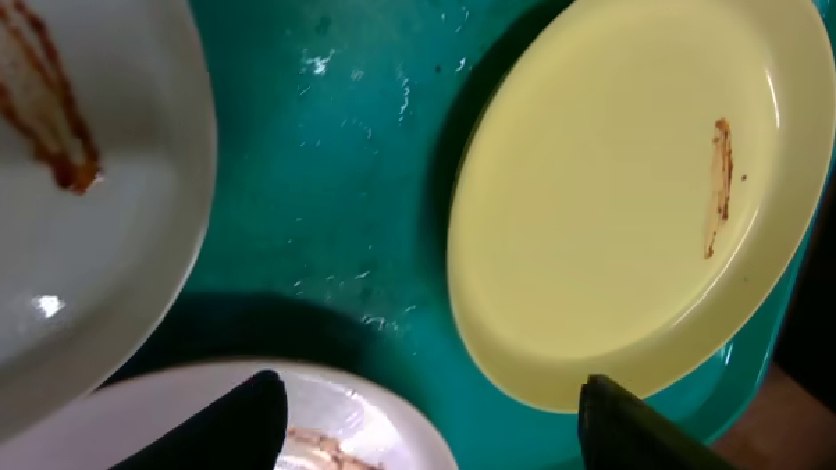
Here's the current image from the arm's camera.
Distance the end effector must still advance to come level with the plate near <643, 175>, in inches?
4.5 inches
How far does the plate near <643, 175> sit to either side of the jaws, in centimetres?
9.1 centimetres to the right
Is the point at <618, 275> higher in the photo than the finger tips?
yes
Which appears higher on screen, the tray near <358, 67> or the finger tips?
the tray near <358, 67>
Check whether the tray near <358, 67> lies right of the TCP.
no
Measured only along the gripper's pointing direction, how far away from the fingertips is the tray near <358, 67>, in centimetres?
7.8 centimetres
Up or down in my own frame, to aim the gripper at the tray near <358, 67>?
up
